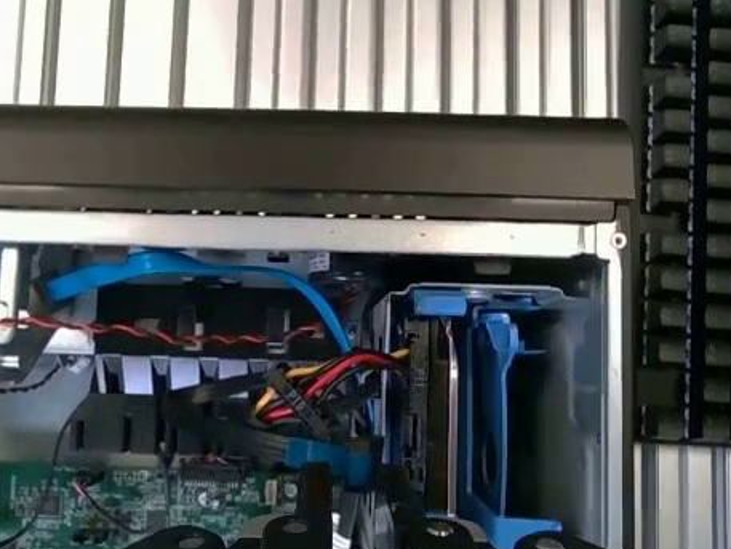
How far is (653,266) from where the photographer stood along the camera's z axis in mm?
358

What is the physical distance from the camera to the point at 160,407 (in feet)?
0.863

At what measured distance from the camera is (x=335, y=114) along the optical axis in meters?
0.209

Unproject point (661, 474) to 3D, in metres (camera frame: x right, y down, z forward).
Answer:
(0.170, 0.116, 0.372)

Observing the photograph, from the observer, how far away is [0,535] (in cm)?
31.8

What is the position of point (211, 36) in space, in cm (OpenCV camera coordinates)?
(-9.5, -14.7, 39.0)

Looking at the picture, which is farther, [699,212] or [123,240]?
[699,212]

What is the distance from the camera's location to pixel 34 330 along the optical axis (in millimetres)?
213

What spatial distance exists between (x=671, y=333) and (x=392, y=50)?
0.229 meters

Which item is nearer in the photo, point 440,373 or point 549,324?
point 440,373

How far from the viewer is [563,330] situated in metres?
0.244

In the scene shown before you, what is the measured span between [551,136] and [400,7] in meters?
0.228

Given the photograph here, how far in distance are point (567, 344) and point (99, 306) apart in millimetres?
189

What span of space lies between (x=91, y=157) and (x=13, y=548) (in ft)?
0.809

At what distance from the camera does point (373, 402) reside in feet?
0.744

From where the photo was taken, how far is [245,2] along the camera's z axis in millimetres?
394

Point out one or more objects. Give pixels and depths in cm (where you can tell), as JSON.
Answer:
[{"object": "disk", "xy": [431, 402], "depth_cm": 21.3}, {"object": "blue carrier", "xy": [499, 402], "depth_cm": 23.7}, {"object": "flat blue cable", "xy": [195, 271]}]

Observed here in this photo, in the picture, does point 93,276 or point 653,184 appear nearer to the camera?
point 93,276
